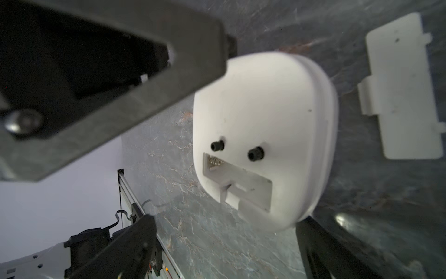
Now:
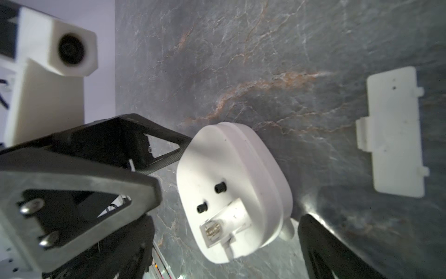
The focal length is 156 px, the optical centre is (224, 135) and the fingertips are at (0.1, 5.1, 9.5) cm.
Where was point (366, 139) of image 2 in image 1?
[371, 101]
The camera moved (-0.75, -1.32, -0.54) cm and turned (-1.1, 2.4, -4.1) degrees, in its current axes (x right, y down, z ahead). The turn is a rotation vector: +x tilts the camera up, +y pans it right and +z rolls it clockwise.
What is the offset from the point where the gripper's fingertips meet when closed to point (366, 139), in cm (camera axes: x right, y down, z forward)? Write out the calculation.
In image 1: (371, 101)
Lens distortion: small, but non-square pixels can throw off triangulation
Depth by eye ≈ 8.5 cm
Right of the camera = (x - centre x) × depth / focal length = (366 - 224) × 8.5 / 156 = 7.7 cm
Down from the camera = (y - centre y) × depth / focal length = (139 - 135) × 8.5 / 156 = 0.2 cm
Offset = (right, down, depth) - fingertips = (7.7, 0.2, 8.5) - (0.1, 5.1, 9.5) = (7.6, -4.9, -1.0) cm
If I closed now, would that point be between the fingertips? no
